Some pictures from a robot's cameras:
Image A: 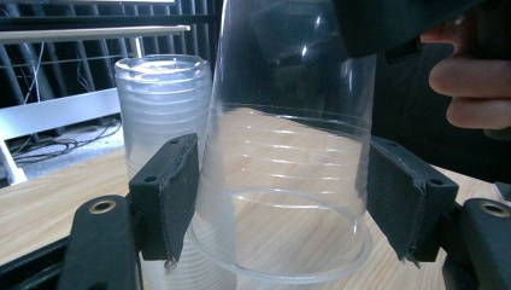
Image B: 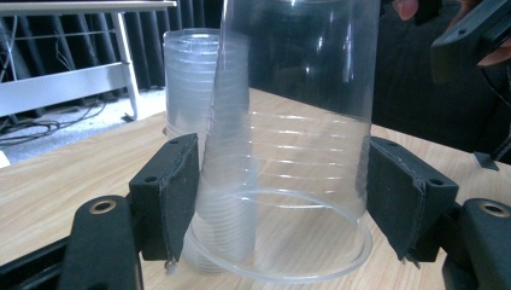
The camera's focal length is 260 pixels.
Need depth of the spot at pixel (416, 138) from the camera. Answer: 44.5 cm
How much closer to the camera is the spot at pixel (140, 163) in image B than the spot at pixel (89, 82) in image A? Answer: 140.7 cm
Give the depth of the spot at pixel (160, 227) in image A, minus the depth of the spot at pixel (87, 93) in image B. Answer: -143.7 cm
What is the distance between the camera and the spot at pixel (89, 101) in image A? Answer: 148.1 cm
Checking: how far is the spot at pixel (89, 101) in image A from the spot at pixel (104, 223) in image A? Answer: 170.7 cm
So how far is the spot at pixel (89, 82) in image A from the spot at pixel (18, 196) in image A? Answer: 172.5 cm
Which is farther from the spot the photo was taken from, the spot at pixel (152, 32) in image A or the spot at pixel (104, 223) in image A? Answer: the spot at pixel (152, 32) in image A
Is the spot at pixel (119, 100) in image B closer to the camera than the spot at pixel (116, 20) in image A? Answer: no
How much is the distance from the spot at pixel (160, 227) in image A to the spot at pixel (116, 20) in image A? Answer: 120.2 cm
